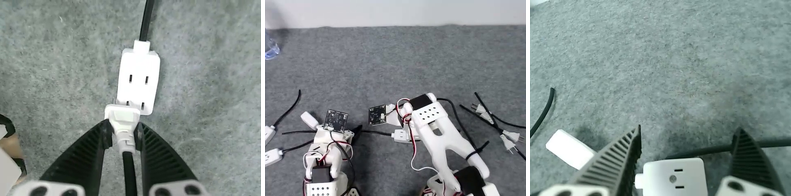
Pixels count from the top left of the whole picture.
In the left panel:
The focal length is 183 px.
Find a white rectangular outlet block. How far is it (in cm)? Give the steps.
Pixel: (139, 80)
Edges: (118, 75), (158, 79)
Span in the image = √((158 - 118)² + (79 - 75)²) = 40 px
True span ≈ 3.1 cm
Depth = focal length × true span / span in the image = 183 × 3.1 / 40 = 14.2 cm
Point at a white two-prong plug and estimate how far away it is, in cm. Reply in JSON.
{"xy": [121, 118], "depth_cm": 13.3}
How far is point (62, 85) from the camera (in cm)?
16.0
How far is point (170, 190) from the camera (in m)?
0.072
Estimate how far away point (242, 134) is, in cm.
17.7
